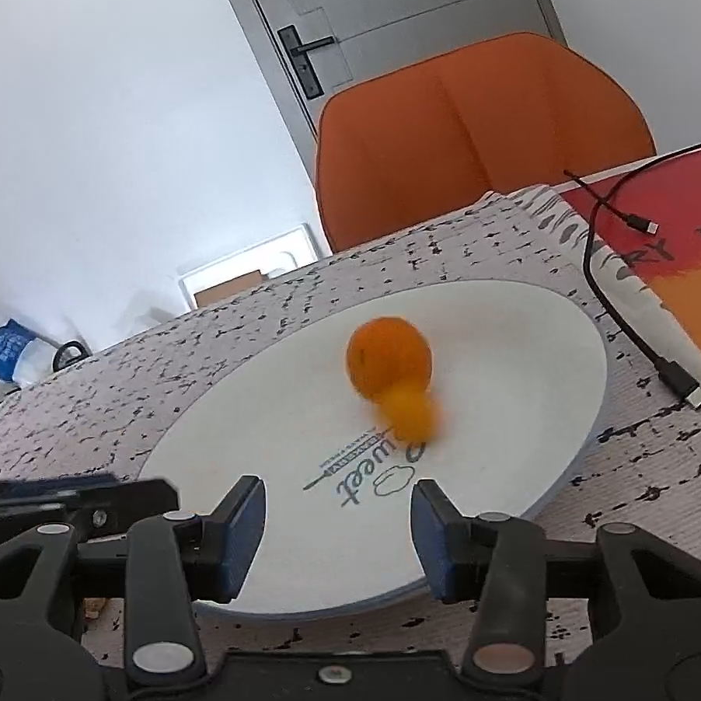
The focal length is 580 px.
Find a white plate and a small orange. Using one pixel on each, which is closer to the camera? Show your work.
White plate: pixel (519, 384), depth ≈ 23.7 cm
Small orange: pixel (389, 353), depth ≈ 26.4 cm
Comparison: 23.7 < 26.4
Closer to the camera: white plate
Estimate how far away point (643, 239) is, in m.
0.347
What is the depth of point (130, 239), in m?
1.825
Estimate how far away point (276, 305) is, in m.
0.503
